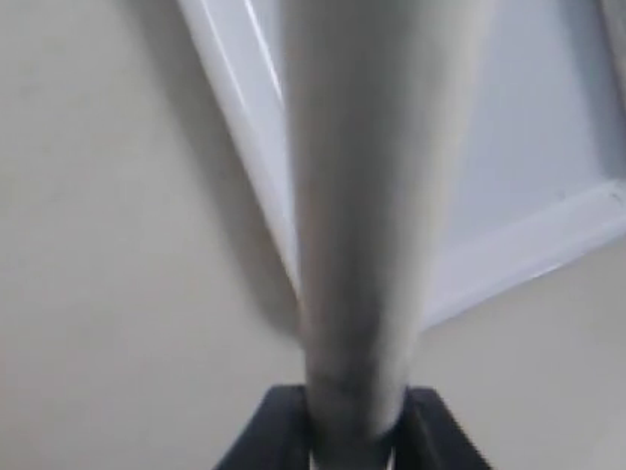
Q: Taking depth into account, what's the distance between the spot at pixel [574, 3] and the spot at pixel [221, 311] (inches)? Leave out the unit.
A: 5.6
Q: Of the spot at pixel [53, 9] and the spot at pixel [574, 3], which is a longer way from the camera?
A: spot at pixel [574, 3]
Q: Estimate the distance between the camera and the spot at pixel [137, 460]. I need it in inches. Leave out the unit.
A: 9.0
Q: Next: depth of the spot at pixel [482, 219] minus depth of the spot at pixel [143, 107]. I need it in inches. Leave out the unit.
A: 1.4
